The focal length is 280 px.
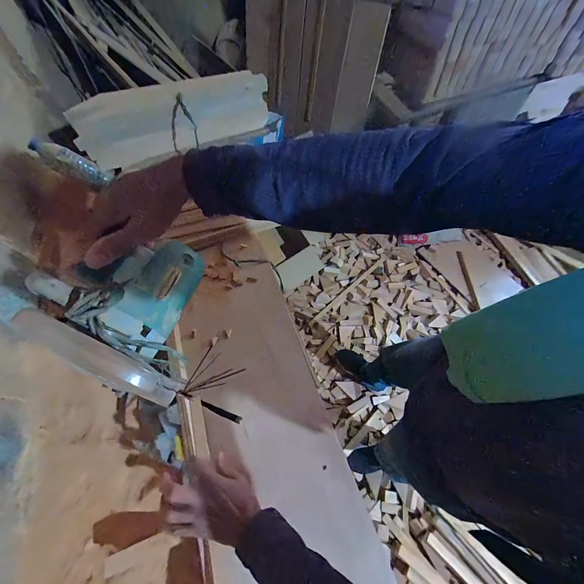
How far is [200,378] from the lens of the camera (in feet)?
2.09

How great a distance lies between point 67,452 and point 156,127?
91.1 cm

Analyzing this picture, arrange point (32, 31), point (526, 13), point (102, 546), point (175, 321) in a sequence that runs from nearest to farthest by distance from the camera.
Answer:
point (175, 321) < point (102, 546) < point (32, 31) < point (526, 13)

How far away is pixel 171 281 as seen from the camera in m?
0.45

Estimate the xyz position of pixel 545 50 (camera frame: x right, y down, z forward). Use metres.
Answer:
(1.291, -1.229, 1.412)

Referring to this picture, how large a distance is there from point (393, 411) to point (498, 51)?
1840 millimetres

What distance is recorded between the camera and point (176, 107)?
79.0cm

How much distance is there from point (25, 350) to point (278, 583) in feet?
2.42

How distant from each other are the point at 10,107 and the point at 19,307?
0.86 metres

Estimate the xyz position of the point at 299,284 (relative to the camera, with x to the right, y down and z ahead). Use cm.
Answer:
(4.5, -4.2, 154.6)

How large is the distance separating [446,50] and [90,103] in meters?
1.58

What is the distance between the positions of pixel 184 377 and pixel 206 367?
0.168 feet

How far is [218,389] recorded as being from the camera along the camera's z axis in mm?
630

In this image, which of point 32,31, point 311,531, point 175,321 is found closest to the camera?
point 175,321

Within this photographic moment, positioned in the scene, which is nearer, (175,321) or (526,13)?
(175,321)

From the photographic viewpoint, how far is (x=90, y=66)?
47.71 inches

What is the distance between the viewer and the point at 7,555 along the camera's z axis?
0.51 metres

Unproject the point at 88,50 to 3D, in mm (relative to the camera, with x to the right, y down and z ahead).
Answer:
(-852, -1013, 1163)

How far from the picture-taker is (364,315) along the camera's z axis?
1.53 m

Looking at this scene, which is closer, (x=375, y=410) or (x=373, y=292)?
(x=375, y=410)

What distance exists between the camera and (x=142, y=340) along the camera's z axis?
1.339 ft

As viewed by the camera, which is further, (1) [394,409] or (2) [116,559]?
(1) [394,409]

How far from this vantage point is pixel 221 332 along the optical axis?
2.297 ft
